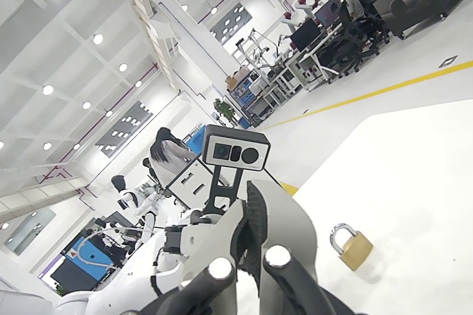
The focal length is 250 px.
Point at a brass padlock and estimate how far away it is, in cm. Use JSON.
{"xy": [353, 253], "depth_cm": 32.8}
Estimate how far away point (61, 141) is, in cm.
542.9
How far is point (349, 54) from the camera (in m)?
3.770
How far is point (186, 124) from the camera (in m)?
6.060
